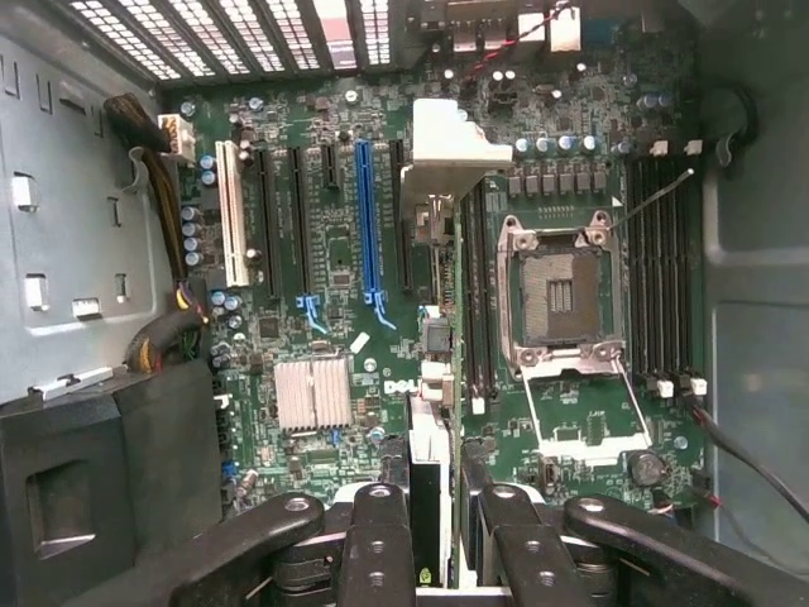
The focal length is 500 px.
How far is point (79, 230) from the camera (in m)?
0.220
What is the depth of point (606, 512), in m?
0.106
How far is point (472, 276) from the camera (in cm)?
30.7
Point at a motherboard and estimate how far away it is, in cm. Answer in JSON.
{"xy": [352, 287], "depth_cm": 31.0}
